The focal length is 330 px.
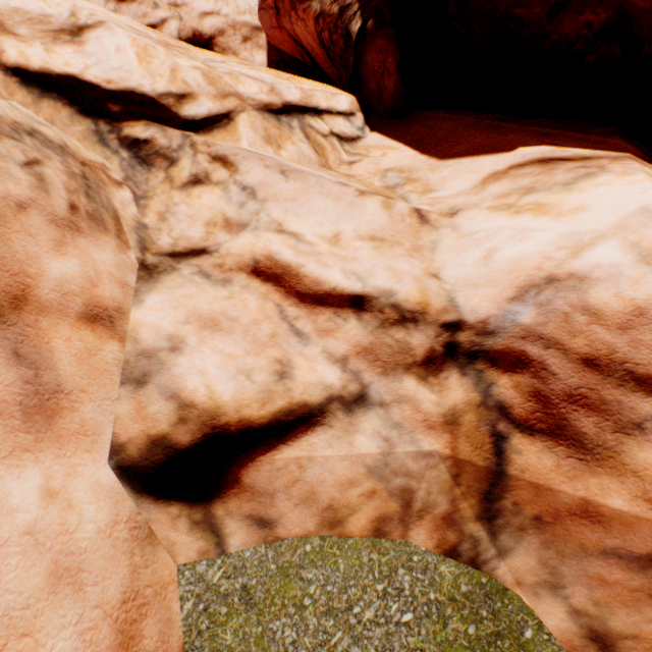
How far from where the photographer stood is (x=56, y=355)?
282 cm

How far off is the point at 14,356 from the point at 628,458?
15.9 feet

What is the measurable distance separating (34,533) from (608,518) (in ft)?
13.4

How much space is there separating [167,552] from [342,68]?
10.9 metres

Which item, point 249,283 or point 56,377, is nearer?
point 56,377

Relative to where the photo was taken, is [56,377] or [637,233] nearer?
[56,377]

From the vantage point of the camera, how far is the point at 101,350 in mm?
3232

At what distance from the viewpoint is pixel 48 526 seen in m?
2.19

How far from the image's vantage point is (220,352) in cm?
354

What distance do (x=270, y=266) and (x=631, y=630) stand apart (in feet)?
15.7

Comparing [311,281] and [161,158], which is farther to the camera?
[161,158]

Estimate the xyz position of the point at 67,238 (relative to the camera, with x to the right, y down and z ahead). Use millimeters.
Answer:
(-2827, -953, 3568)

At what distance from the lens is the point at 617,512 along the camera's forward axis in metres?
2.49

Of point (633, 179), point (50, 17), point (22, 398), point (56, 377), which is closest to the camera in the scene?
point (22, 398)

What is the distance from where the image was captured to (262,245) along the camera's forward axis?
178 inches

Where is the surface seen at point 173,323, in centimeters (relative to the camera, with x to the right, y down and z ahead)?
(-176, -3, 378)

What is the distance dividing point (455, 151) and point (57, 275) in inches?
226

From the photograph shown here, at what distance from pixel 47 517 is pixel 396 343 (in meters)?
3.15

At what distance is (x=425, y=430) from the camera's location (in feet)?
10.0

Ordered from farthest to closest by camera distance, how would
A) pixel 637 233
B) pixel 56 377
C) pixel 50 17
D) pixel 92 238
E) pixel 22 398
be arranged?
pixel 50 17 → pixel 92 238 → pixel 637 233 → pixel 56 377 → pixel 22 398

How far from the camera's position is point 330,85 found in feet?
33.9

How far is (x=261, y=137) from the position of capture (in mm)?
6309

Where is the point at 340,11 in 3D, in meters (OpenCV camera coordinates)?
(0.35, -7.40, 7.67)
